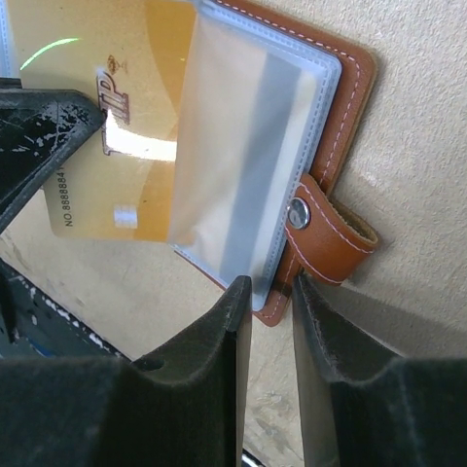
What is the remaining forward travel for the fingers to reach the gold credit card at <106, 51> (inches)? 2.0
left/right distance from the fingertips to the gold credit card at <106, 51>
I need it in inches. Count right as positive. -2.1
